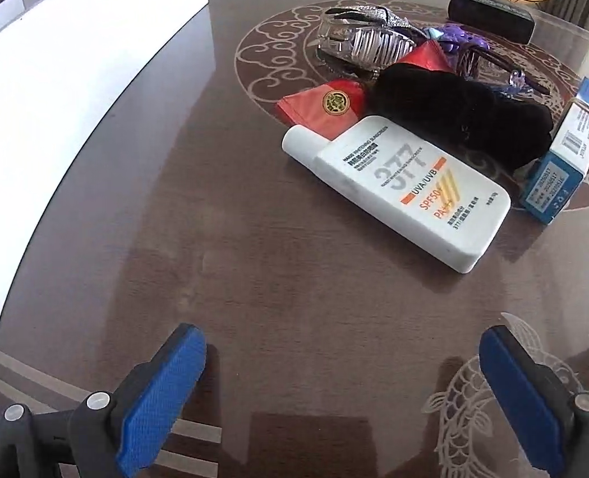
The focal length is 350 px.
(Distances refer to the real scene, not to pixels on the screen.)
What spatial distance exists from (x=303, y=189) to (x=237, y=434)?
110 millimetres

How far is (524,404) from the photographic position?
6.9 cm

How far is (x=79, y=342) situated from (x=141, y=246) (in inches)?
2.07

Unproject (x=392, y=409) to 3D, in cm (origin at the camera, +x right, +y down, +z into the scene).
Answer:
(3.3, 6.0, 10.7)

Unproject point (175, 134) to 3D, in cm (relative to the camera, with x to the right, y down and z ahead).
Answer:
(-7.2, -6.1, 19.1)

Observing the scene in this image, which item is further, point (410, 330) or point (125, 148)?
point (125, 148)

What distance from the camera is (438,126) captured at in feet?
0.485

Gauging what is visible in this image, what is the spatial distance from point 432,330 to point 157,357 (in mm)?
98

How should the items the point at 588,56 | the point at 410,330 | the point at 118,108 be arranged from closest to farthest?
1. the point at 410,330
2. the point at 118,108
3. the point at 588,56

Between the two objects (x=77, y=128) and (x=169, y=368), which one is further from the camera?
(x=77, y=128)

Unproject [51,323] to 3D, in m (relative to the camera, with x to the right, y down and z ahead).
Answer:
(-0.113, 0.039, 0.127)

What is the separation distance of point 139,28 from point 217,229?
20.0 cm

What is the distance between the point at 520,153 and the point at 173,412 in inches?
7.72

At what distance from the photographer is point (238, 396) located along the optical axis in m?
0.112

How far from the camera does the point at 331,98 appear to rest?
0.167m

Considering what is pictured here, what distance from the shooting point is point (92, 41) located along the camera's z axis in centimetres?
17.0

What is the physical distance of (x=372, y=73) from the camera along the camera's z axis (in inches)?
7.28

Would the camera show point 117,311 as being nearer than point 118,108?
Yes

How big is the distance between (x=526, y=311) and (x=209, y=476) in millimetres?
141

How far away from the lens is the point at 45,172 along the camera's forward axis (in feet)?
0.519

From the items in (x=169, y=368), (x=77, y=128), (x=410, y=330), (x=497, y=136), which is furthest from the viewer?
(x=77, y=128)

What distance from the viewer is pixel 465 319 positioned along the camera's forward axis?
4.84 inches

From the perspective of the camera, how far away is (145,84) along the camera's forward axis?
229 millimetres
